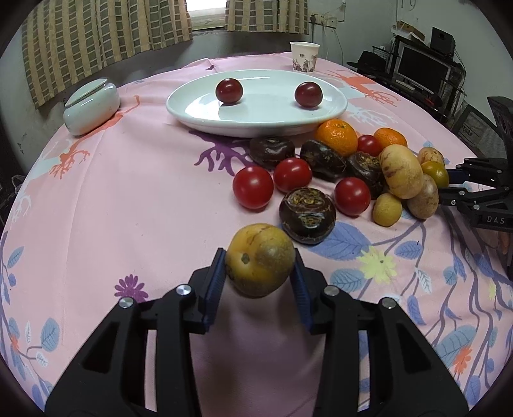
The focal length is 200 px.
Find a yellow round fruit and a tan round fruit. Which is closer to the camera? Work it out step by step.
Yellow round fruit: pixel (387, 212), depth ≈ 12.9 cm
Tan round fruit: pixel (260, 254), depth ≈ 9.1 cm
Comparison: 9.1 < 12.9
Answer: tan round fruit
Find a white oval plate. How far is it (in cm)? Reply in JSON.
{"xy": [268, 109], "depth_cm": 25.3}
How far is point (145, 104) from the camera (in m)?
0.308
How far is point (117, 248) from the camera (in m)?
0.125
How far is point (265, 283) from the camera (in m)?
0.091
